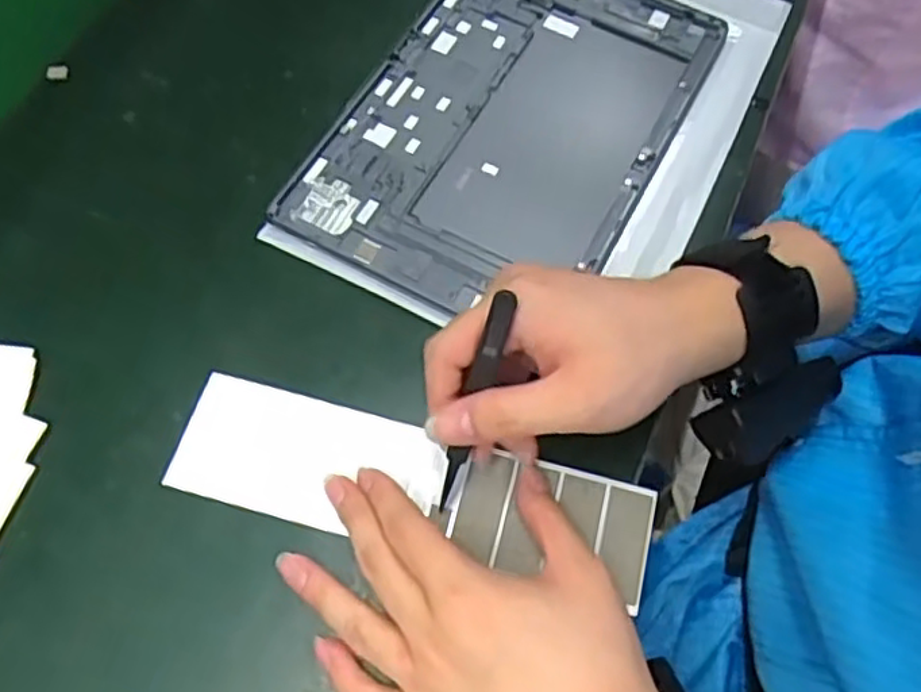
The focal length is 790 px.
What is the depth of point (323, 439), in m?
0.36
